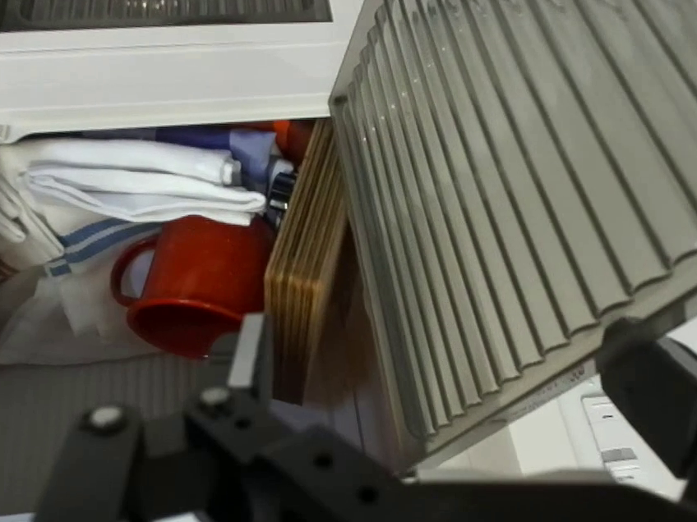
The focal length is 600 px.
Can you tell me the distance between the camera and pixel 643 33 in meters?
0.151

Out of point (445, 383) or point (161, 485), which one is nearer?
point (161, 485)

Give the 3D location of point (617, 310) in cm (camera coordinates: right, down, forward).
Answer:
(6.9, 1.3, 15.8)

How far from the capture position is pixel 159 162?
1.079ft

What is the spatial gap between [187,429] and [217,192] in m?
0.240

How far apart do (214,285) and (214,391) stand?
0.235m

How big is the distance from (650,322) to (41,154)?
311 millimetres

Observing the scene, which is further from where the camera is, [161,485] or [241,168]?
[241,168]

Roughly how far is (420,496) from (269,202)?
0.915ft

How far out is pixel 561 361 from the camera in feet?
0.577

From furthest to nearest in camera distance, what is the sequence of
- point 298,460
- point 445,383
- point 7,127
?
point 7,127 → point 445,383 → point 298,460

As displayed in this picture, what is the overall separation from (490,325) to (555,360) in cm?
3.3

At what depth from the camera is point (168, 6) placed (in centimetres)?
36.4

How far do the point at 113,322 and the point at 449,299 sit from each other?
27.9 centimetres

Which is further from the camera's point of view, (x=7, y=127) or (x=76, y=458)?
(x=7, y=127)

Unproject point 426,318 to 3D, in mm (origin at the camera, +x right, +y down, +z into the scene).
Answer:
(32, 24, 249)

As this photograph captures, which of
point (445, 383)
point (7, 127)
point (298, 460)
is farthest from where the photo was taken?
point (7, 127)

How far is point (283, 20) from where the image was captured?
1.198ft

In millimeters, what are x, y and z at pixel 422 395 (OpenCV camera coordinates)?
(30, 56, 250)

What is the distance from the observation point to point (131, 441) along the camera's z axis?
100 mm

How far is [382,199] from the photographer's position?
0.287 meters

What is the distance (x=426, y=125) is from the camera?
24.6 cm

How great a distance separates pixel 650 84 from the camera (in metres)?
0.150
